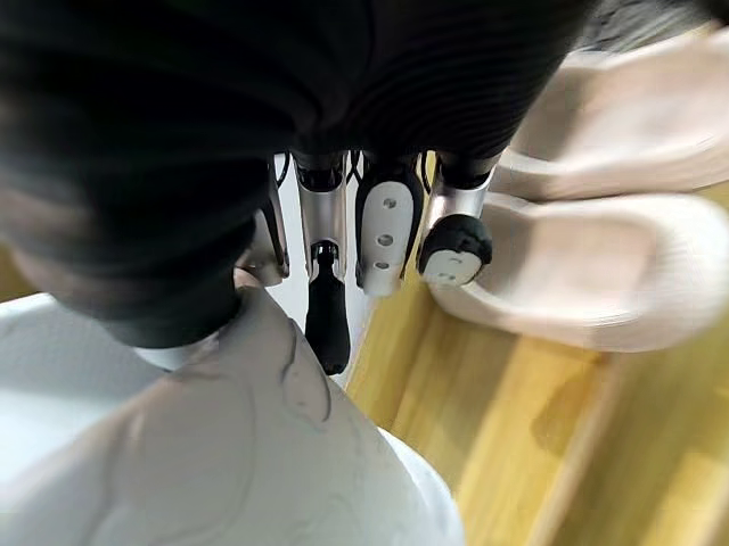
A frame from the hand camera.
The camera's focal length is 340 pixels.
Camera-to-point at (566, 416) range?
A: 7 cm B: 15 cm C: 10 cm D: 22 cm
D
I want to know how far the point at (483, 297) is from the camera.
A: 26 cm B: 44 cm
A
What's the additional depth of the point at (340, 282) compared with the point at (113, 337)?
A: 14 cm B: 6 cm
B
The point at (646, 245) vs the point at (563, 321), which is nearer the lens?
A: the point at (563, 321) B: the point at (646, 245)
B
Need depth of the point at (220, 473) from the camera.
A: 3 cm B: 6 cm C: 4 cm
B
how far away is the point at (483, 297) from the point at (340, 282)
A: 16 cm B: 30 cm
A
